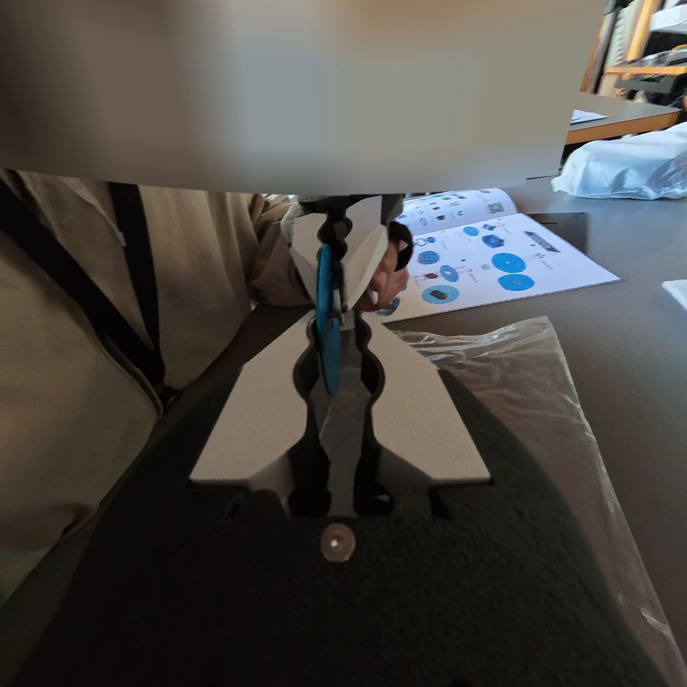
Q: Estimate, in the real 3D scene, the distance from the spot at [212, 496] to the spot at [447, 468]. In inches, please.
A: around 2.0 inches
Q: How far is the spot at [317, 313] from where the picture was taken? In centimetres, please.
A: around 12.5 centimetres
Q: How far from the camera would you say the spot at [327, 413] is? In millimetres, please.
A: around 234 millimetres
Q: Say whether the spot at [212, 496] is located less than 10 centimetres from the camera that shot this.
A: yes
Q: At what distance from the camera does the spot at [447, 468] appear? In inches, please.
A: around 2.6 inches
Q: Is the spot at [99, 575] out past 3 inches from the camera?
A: no
